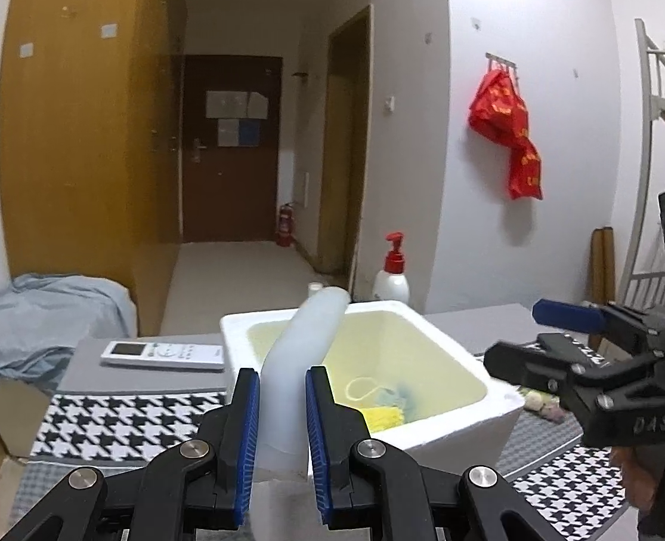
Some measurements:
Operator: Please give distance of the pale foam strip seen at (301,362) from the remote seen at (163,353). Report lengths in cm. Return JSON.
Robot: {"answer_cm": 42.4}
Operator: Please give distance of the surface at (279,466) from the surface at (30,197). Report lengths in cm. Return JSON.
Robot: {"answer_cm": 153.9}
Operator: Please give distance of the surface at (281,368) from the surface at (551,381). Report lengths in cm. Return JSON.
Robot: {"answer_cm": 11.4}
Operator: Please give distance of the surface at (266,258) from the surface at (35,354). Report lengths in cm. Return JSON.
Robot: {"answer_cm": 270.8}
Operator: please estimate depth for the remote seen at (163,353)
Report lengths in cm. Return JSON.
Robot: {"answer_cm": 47.5}
